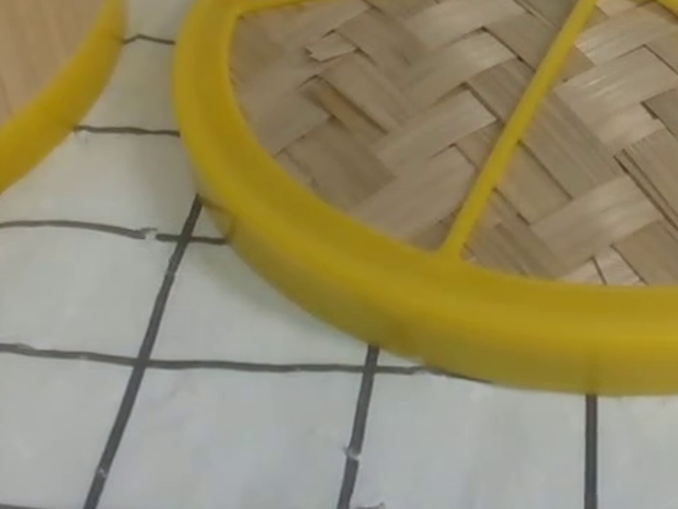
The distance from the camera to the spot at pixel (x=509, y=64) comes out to 31.5cm.
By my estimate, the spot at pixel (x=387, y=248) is 28.9cm from the camera.
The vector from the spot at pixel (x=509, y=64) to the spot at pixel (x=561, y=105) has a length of 1.9cm.
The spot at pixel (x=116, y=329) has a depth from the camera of 30.4cm.
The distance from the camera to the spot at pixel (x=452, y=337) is 28.0cm.
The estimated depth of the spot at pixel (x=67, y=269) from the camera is 32.0cm.
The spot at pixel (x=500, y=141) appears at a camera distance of 29.9cm.
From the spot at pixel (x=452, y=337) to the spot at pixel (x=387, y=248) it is 2.5cm.
